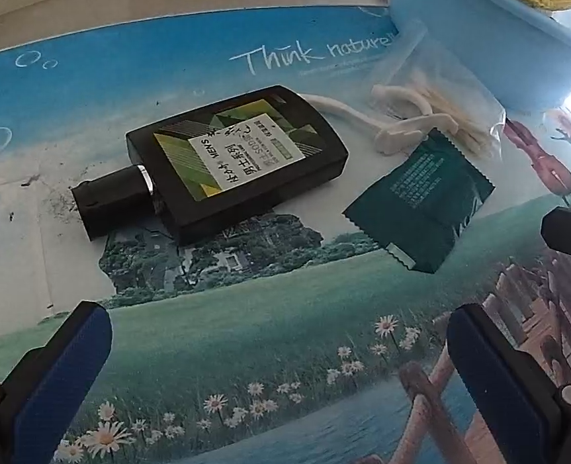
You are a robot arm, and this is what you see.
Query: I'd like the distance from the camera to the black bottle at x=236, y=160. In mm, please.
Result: 168
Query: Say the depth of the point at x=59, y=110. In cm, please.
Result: 19.7
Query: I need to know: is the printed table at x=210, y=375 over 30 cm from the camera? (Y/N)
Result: N
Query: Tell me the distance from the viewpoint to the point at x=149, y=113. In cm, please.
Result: 20.6
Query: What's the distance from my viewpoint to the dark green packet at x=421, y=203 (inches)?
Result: 7.6
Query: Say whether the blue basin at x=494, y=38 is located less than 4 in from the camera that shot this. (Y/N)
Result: N
